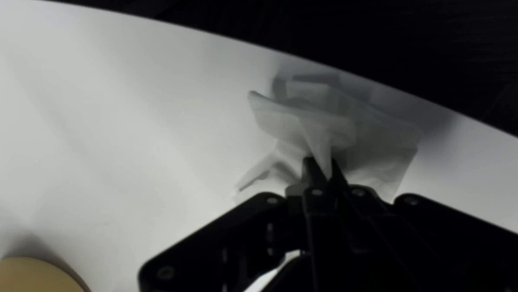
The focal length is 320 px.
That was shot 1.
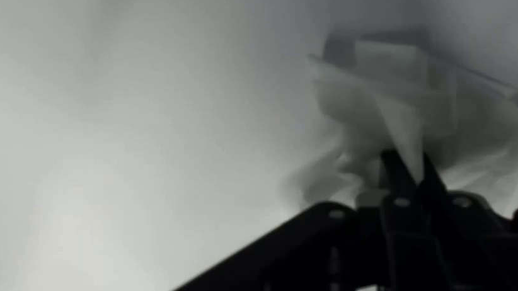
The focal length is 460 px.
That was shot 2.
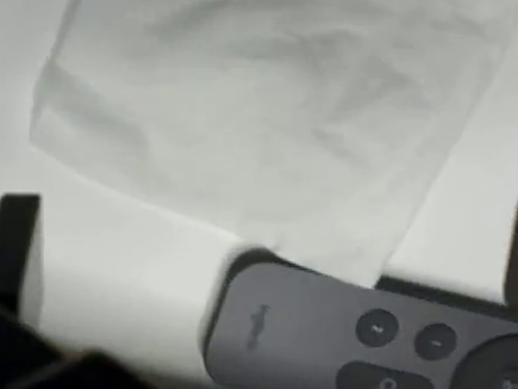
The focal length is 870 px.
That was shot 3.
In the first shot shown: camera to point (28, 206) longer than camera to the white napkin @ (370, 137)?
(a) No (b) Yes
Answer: b
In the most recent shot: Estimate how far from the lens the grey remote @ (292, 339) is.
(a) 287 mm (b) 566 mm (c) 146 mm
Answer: a
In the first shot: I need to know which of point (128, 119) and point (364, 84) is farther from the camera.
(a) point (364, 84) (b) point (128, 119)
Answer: b
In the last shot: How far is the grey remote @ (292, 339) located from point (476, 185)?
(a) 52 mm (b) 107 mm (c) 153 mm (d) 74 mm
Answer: d
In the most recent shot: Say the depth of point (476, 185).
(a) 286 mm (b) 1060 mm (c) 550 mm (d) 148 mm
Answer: a
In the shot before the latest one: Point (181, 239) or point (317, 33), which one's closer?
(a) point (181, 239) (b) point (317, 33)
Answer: b
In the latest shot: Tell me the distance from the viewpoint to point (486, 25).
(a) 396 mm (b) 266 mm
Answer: b
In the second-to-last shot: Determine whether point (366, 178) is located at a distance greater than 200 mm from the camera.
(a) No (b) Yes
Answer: a
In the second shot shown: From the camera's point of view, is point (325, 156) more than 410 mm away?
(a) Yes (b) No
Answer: b
